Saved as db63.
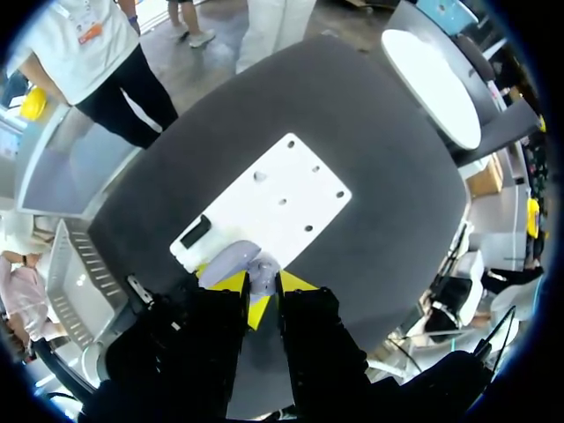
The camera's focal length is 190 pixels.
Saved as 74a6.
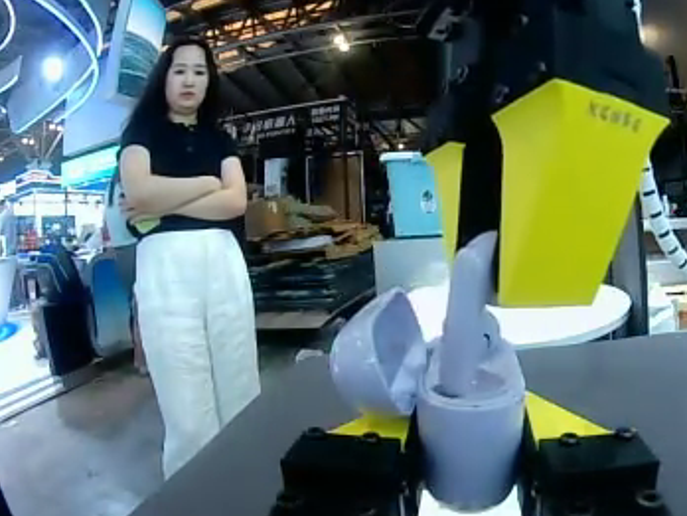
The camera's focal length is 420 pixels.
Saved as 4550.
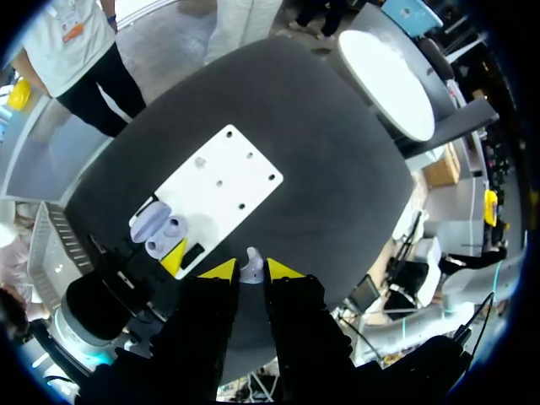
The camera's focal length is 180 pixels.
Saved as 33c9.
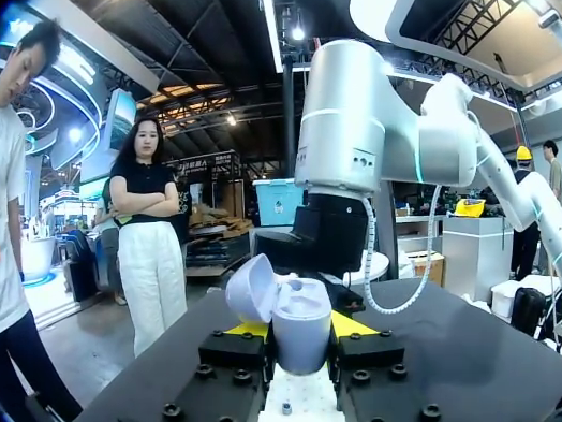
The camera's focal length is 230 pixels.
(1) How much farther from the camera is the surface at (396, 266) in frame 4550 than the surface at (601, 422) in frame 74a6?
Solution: 78.2 cm.
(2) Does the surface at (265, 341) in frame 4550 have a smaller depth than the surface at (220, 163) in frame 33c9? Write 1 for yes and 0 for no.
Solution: 1
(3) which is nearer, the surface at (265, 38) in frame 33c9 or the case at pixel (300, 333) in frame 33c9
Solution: The case at pixel (300, 333) in frame 33c9.
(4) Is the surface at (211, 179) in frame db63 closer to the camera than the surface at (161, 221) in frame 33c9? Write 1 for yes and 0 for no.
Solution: 1
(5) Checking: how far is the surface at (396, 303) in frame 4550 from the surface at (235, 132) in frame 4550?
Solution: 168.5 cm.
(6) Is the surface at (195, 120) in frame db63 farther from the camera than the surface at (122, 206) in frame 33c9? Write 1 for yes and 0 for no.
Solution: 0
